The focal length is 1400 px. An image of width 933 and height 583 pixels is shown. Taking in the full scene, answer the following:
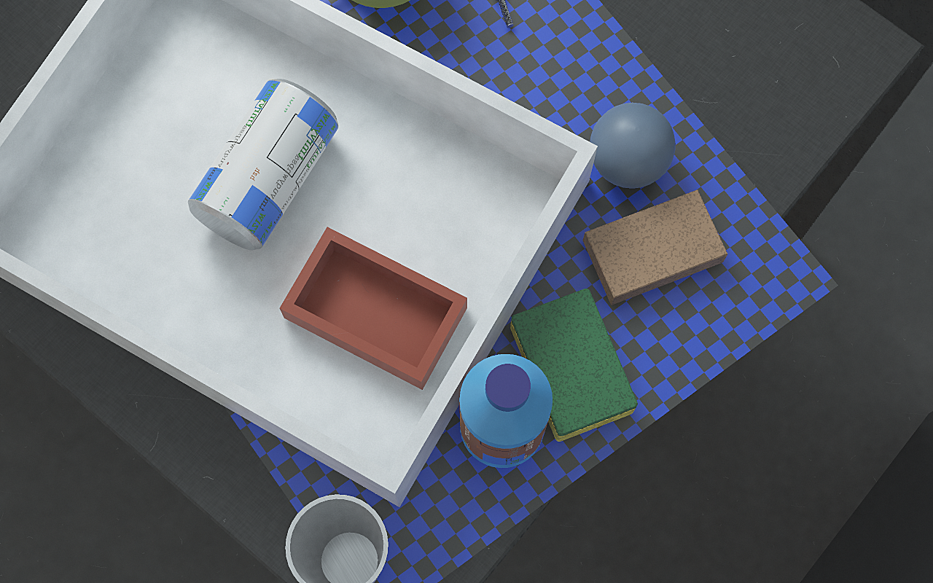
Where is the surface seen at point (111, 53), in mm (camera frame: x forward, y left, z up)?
(1140, 289, 194)

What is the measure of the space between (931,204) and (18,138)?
125.9 centimetres

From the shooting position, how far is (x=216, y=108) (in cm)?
113.7

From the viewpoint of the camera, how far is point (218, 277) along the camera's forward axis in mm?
1098

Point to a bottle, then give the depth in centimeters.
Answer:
(504, 410), 93.5 centimeters

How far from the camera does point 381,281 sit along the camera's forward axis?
1094 mm

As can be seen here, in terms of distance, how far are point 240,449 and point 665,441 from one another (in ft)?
2.766

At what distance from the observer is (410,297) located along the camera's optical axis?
1.091 metres

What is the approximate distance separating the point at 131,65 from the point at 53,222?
146mm

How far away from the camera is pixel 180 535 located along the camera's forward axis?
175.4 cm

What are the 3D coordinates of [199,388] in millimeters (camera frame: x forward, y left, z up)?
(1053, 201, -73)

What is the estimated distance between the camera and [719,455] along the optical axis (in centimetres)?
178.3

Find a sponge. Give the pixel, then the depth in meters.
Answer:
[575,363], 1.052 meters

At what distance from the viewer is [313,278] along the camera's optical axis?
1.083 m

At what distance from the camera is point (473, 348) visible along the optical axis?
1008 mm

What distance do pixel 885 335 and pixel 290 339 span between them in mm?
1009

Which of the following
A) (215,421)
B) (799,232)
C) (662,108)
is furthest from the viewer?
(799,232)

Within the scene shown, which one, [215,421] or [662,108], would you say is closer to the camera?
[215,421]

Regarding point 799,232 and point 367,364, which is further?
point 799,232
